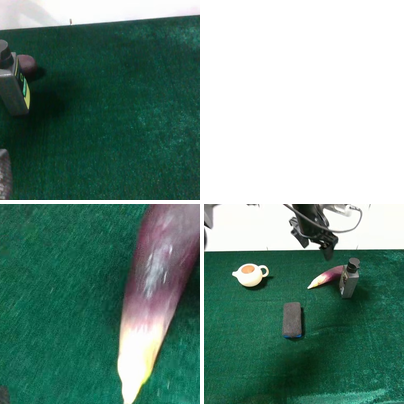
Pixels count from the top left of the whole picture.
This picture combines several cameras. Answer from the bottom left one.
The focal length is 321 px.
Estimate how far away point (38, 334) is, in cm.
26.0
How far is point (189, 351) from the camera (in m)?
0.265
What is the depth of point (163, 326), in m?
0.238
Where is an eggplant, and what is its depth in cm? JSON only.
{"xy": [159, 288], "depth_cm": 23.1}
